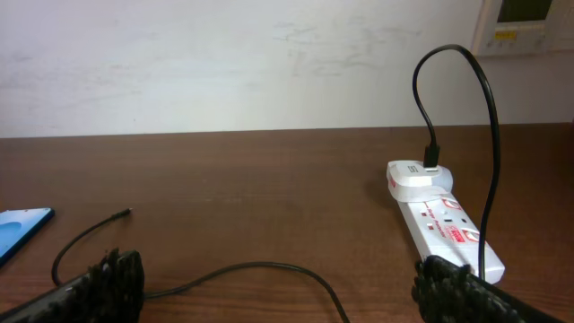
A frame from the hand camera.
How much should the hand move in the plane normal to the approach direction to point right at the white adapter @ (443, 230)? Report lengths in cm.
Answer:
Move 16.9cm to the right and 12.5cm down.
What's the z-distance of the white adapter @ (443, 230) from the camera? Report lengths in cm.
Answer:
That's 30.9cm.
